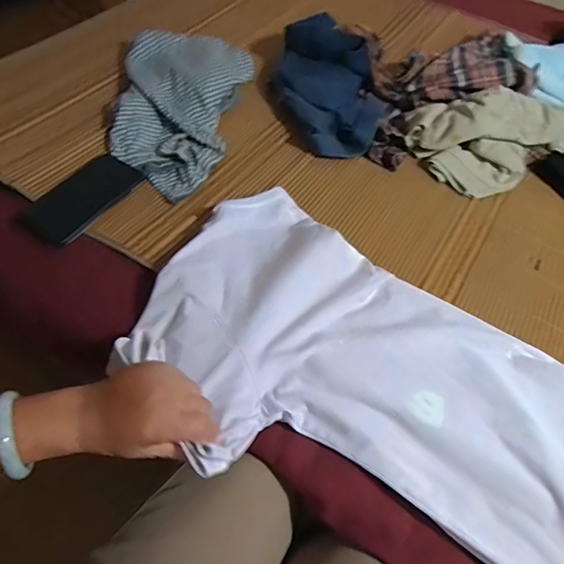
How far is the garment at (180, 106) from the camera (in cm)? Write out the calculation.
Opposite edges: (222, 39), (166, 199)
Actual size ≈ 27.7 cm
Size in pixels = √((222 - 166)² + (199 - 39)²) = 170 px
Focal length ≈ 440 px
Depth = focal length × actual size / size in pixels = 440 × 27.7 / 170 = 71.7 cm
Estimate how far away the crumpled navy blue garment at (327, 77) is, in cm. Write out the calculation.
Opposite edges: (325, 12), (325, 157)
Actual size ≈ 25.0 cm
Size in pixels = 157 - 12 = 145 px
Depth = focal length × actual size / size in pixels = 440 × 25.0 / 145 = 75.9 cm
